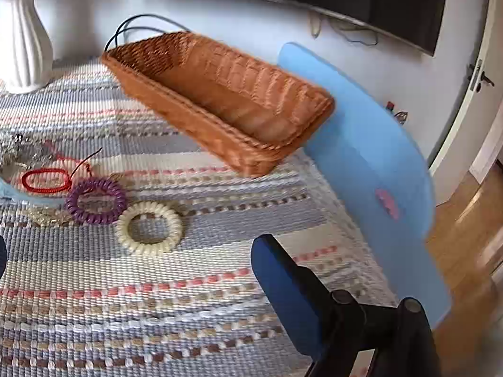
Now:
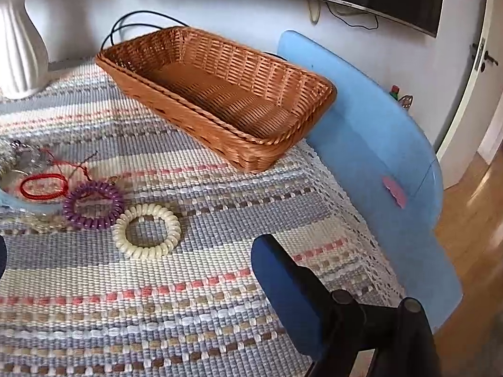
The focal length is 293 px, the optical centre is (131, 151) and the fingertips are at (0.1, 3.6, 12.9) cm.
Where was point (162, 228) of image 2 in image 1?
[163, 226]
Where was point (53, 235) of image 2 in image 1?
[55, 229]
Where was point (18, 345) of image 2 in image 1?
[17, 338]
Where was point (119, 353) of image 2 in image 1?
[120, 347]
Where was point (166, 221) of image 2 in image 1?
[168, 220]
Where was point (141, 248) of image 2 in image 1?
[143, 245]
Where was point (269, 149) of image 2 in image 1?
[270, 153]
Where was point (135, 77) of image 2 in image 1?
[141, 78]
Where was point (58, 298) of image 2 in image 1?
[58, 292]
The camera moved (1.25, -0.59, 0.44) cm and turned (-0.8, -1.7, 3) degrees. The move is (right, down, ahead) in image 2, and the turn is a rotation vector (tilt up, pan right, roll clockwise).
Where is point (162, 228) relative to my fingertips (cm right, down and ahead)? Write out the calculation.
Same point in image 1: (163, 226)
Lens distortion: too large to triangulate
Depth ≈ 24.6 cm
Right of the camera ≈ 2.7 cm
Down from the camera ≈ 6.6 cm
Offset = (right, down, depth) - fingertips = (2.7, 6.6, 24.6) - (0.1, 3.6, 12.9) = (2.6, 3.0, 11.7) cm
Between the fingers? no
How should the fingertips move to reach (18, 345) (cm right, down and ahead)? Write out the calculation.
Same point in image 1: (17, 338)
Lens distortion: too large to triangulate
Depth ≈ 16.6 cm
Right of the camera ≈ -8.2 cm
Down from the camera ≈ 14.0 cm
Offset = (right, down, depth) - fingertips = (-8.2, 14.0, 16.6) - (0.1, 3.6, 12.9) = (-8.3, 10.4, 3.7) cm
Between the fingers? no
